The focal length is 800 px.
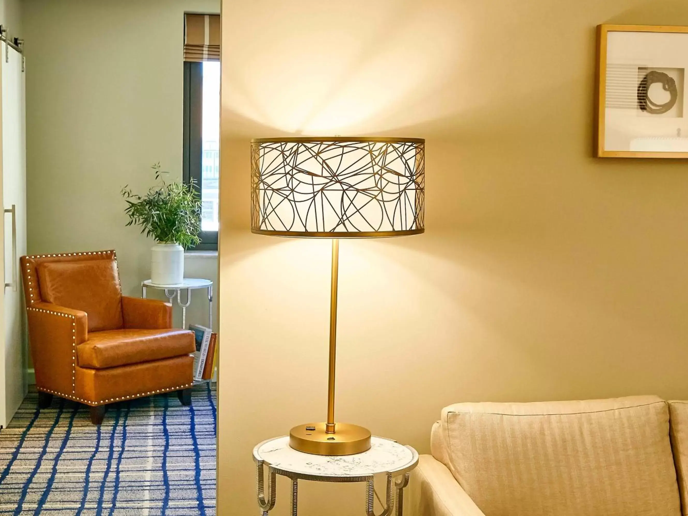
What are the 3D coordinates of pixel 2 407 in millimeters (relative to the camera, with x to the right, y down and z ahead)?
(-1888, 829, 4389)

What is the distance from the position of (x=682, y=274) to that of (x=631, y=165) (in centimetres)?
36

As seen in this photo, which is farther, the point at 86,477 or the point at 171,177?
the point at 171,177

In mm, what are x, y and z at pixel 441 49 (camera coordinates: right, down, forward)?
(269, -576, 2206)

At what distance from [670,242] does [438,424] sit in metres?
0.87

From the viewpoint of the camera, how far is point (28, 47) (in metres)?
5.34

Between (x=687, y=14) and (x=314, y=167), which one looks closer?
(x=314, y=167)

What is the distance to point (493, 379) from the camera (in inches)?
90.5

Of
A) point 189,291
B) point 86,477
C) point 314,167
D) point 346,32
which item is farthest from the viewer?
point 189,291

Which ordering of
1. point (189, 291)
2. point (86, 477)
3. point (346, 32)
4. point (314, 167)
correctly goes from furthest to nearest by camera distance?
point (189, 291)
point (86, 477)
point (346, 32)
point (314, 167)

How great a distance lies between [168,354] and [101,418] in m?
0.54

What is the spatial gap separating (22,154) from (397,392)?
142 inches

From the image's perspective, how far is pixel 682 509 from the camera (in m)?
2.13

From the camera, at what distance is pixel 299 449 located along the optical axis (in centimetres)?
194

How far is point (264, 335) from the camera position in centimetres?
221

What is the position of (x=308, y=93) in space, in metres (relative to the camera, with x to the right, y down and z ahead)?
(-0.10, -0.45, 2.16)

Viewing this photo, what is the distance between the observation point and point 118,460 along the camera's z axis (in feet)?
12.9

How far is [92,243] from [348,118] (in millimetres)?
3795

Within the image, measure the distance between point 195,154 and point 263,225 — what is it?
13.0ft

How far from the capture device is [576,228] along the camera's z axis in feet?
7.52

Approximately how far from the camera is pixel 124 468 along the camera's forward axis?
3.81 metres

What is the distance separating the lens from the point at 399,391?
227 centimetres
